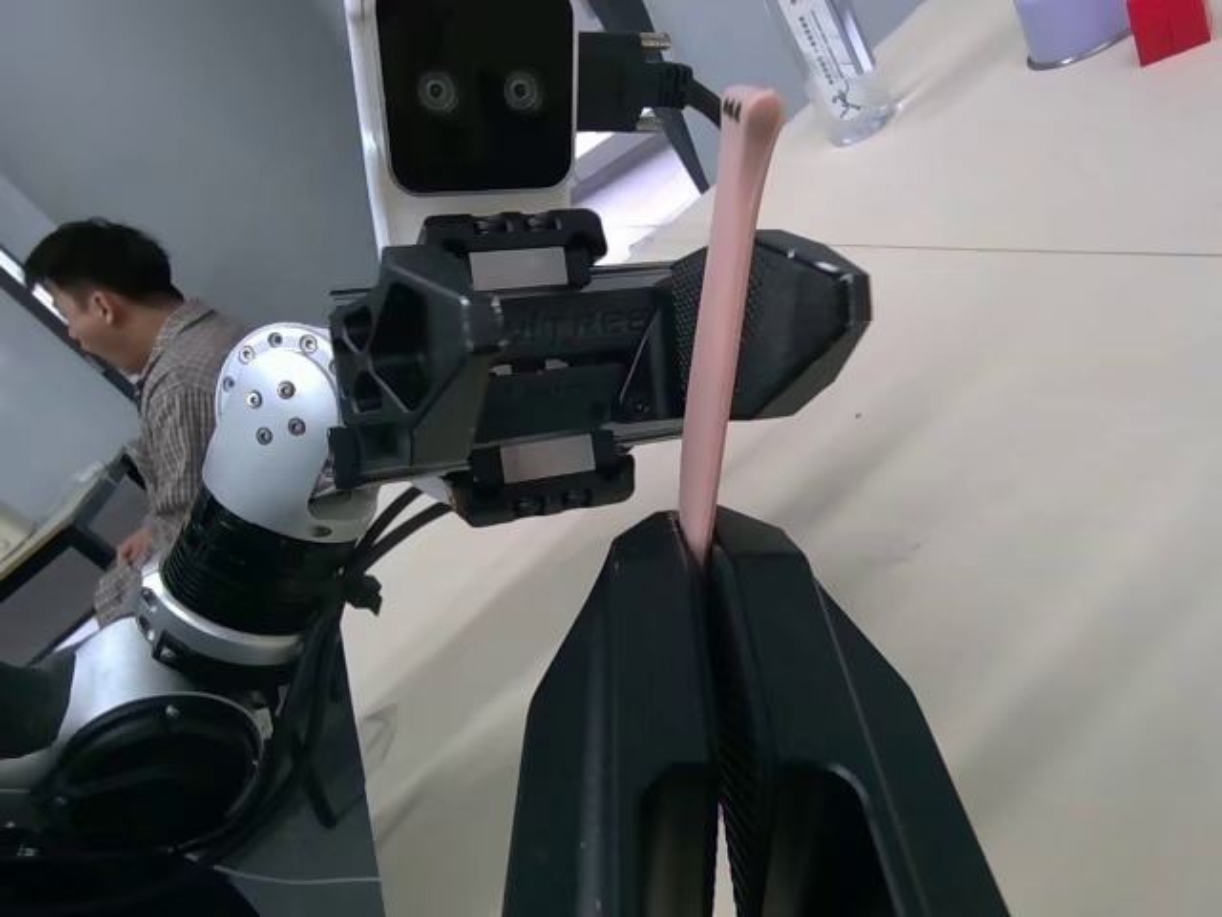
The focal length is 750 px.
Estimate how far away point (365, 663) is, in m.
0.406
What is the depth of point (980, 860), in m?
0.055
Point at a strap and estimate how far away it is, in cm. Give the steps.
Location: (716, 323)
Edge pixels: (698, 560), (755, 88)
Span in pixels = sqrt((755 - 698)^2 + (560 - 88)^2) = 475 px
Real span: about 4.7 cm
Depth = focal length * real span / span in pixels = 750 * 4.7 / 475 = 7.4 cm
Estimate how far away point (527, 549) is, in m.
0.400
